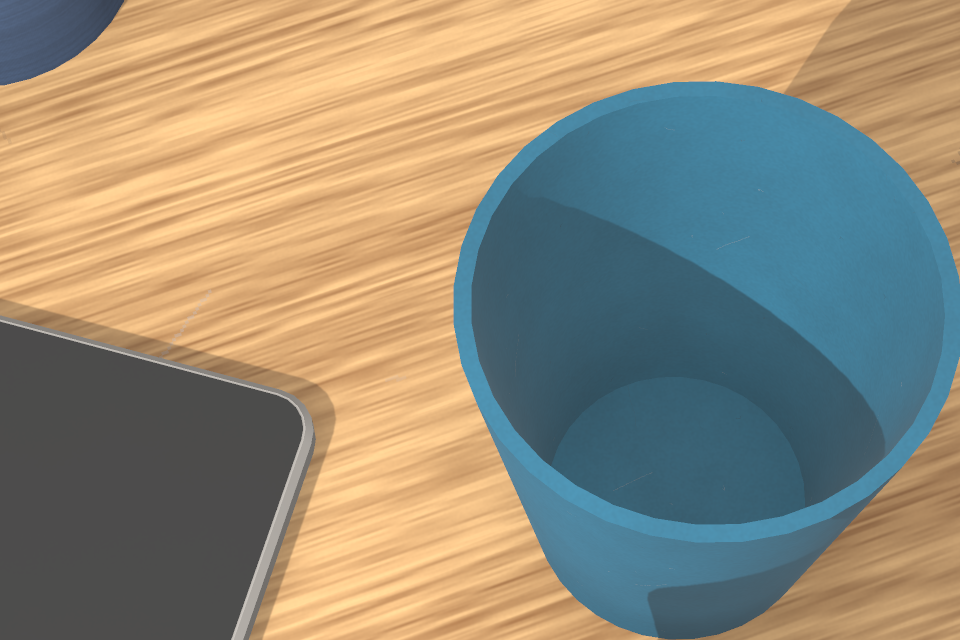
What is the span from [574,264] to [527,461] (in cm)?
6.9

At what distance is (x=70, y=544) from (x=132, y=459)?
0.022 m

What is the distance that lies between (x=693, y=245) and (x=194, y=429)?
4.49 inches

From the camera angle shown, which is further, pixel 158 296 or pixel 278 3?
pixel 278 3

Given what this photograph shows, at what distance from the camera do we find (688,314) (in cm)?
43.8

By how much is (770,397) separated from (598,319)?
1.74 inches

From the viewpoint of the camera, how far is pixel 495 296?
0.382 metres

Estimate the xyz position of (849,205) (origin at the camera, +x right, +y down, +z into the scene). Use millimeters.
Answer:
(66, -20, 384)

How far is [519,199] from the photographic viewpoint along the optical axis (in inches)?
14.81

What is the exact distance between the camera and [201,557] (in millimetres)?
441

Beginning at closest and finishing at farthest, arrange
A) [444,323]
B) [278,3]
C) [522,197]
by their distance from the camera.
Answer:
[522,197] < [444,323] < [278,3]

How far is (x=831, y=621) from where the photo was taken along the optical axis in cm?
44.0

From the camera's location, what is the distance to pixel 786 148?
0.384m

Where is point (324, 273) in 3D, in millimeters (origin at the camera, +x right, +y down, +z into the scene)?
(-34, -10, 476)

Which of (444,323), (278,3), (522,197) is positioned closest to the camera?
(522,197)

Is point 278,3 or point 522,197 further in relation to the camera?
point 278,3

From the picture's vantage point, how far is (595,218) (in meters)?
0.401

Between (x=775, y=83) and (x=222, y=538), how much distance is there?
0.537 feet

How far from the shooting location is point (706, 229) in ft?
1.350

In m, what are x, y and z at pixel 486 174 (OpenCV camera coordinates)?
(0.001, -0.033, 0.485)

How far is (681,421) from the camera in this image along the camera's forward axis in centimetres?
45.5

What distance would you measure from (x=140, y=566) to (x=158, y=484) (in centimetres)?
1.8

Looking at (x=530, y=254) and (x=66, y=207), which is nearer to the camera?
(x=530, y=254)
